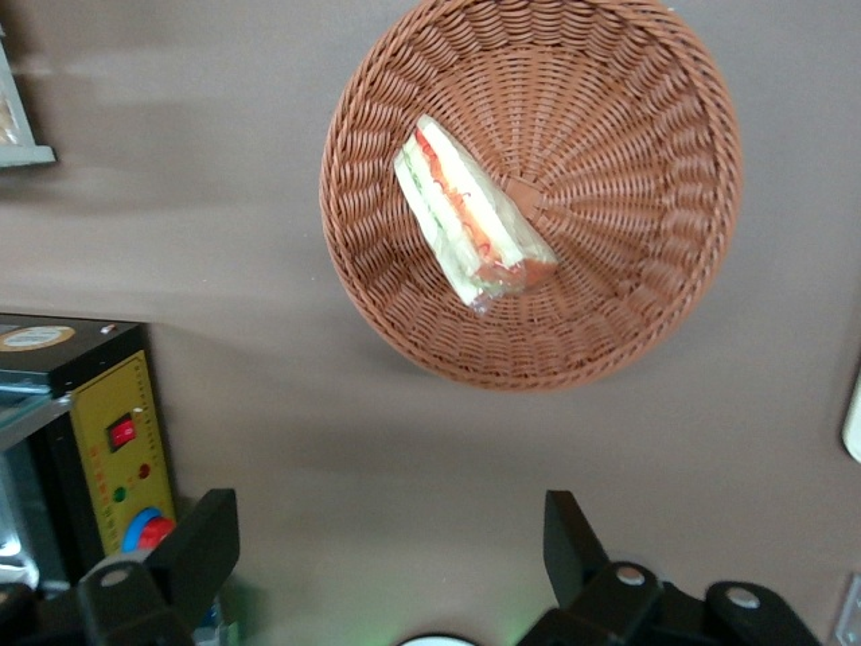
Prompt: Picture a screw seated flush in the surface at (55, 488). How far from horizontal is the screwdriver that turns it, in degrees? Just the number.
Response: 73

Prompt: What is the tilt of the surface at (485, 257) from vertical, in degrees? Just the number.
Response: 55

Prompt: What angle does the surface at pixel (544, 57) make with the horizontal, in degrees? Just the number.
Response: 4

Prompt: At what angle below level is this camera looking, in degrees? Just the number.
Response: 69

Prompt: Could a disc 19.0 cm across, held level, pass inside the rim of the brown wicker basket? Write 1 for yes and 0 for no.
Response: 1

